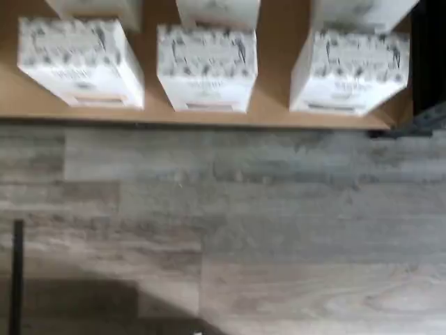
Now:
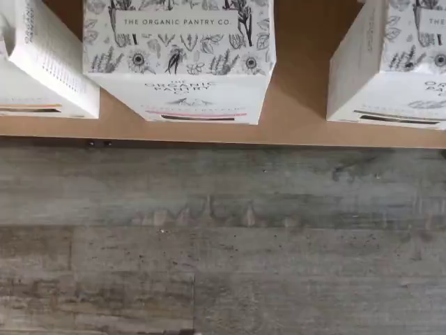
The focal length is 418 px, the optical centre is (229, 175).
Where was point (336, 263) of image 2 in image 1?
[296, 205]
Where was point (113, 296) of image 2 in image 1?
[147, 228]
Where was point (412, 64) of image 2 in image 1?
[325, 74]
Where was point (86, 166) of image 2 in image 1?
[128, 141]
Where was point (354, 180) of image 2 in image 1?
[308, 151]
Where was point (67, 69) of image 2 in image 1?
[134, 74]
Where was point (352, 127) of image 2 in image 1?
[305, 115]
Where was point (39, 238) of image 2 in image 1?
[96, 189]
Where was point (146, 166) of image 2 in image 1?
[169, 141]
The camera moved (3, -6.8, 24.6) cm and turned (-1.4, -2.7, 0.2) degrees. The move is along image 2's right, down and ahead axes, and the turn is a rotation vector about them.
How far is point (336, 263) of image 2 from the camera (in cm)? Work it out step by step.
Same point in image 1: (296, 205)
Lens distortion: small
With the camera's turn undone = (296, 205) rotated by (1.4, 2.7, -0.2) degrees = (316, 195)
Disparity in y = 195 − 263 = -68 px
Pixels from centre = 195 − 175 = 20 px
Depth = (focal length × move down − pixels from centre × move ahead) / disparity = (418 × (-6.8) − 20 × 24.6) / (-68) = (-2842.4 − 492) / (-68) = -3334.4 / (-68) = 49.0 cm
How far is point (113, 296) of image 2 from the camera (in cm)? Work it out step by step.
Same point in image 1: (147, 228)
Lens distortion: small
With the camera's turn undone = (147, 228) rotated by (1.4, 2.7, -0.2) degrees = (168, 218)
Disparity in y = 218 − 296 = -78 px
Pixels from centre = 218 − 175 = 43 px
Depth = (focal length × move down − pixels from centre × move ahead) / disparity = (418 × (-6.8) − 43 × 24.6) / (-78) = (-2842.4 − 1057.8) / (-78) = -3900.2 / (-78) = 50.0 cm
